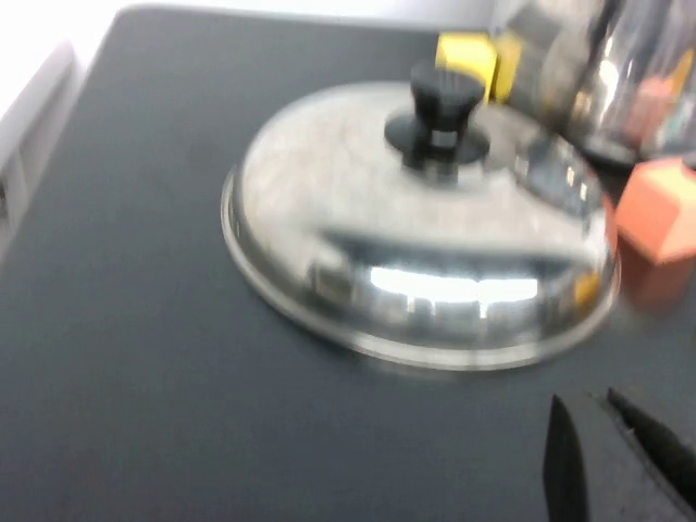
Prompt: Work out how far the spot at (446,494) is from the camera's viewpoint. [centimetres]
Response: 25.7

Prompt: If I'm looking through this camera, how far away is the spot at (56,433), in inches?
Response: 10.3

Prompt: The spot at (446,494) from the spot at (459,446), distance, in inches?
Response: 0.9

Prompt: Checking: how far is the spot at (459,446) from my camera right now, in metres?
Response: 0.275

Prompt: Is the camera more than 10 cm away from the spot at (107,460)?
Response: yes

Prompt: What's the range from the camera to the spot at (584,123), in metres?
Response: 0.465

